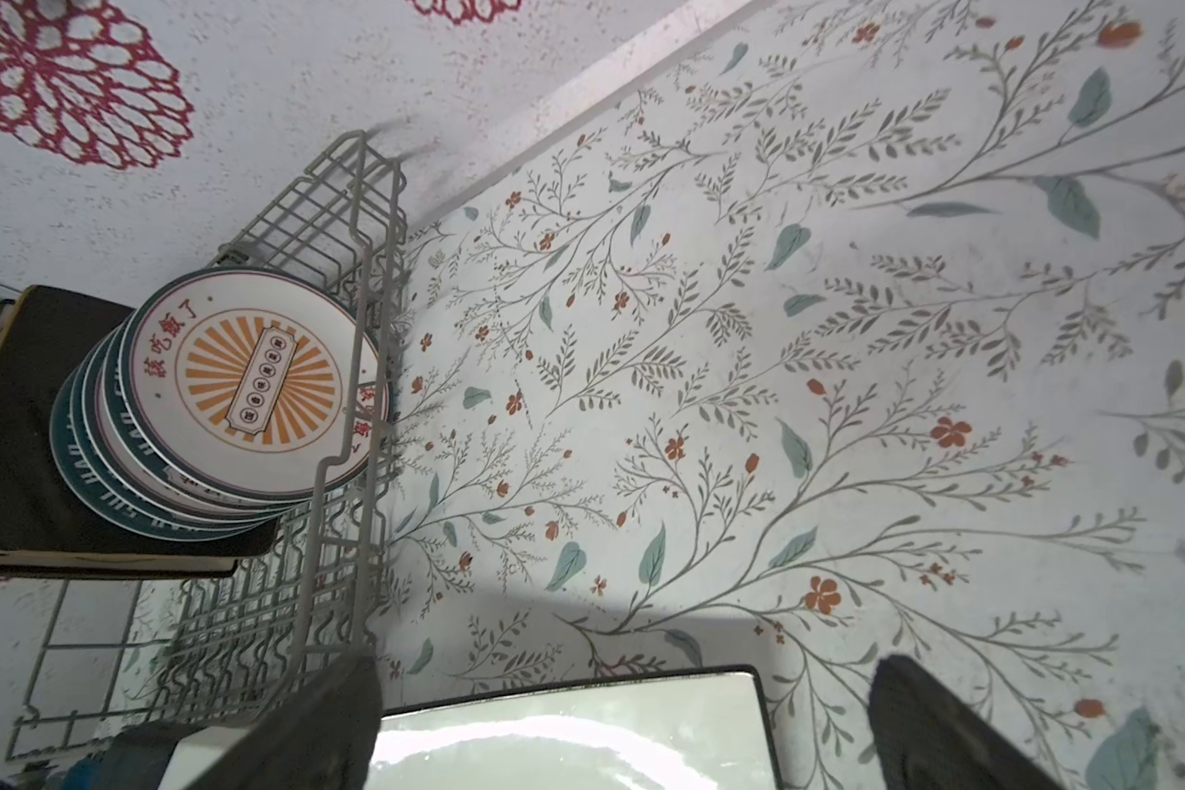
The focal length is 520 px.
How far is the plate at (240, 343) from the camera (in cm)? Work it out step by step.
Physical size ≈ 17.0 cm
Opposite edges: (229, 493), (260, 270)
Size in pixels = √((260 - 229)² + (493 - 270)²) = 225 px
Depth = focal length · physical size / size in pixels = 520 · 17.0 / 225 = 39.3 cm
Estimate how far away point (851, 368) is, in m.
0.27
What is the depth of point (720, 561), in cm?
27.0
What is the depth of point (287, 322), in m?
0.43
